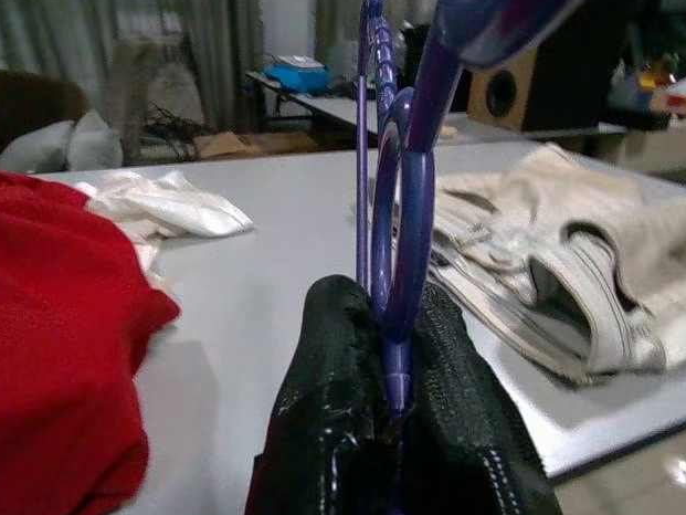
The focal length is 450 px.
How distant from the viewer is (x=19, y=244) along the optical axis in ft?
0.82

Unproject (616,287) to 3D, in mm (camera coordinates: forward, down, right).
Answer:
(368, 25, 227)

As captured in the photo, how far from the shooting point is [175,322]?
358mm

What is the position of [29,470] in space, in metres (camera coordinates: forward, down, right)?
(0.177, 0.084, -0.124)

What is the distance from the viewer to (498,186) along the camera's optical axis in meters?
0.62

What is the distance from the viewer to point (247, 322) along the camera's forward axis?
0.36 metres

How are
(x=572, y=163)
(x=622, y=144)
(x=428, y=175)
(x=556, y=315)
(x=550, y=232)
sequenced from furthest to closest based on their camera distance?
(x=622, y=144)
(x=572, y=163)
(x=550, y=232)
(x=556, y=315)
(x=428, y=175)

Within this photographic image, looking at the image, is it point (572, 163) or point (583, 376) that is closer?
point (583, 376)

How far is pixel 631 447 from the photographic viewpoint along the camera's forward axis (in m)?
0.27

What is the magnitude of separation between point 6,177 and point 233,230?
219mm

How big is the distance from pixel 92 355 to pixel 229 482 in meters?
0.10

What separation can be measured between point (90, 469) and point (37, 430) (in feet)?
0.10

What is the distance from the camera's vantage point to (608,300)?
309 millimetres

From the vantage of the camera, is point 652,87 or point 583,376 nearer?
point 583,376

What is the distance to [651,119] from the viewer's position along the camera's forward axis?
110.3 cm

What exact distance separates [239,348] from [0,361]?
0.17 m

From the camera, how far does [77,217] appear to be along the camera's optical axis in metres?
0.30

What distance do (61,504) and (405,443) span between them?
0.648ft

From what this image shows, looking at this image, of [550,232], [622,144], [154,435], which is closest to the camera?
[154,435]

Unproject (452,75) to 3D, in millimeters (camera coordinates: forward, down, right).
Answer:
(60, -25, 15)

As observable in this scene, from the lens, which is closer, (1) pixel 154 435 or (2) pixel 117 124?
(1) pixel 154 435

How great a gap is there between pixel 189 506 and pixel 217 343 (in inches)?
5.10

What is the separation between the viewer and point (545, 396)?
303 millimetres
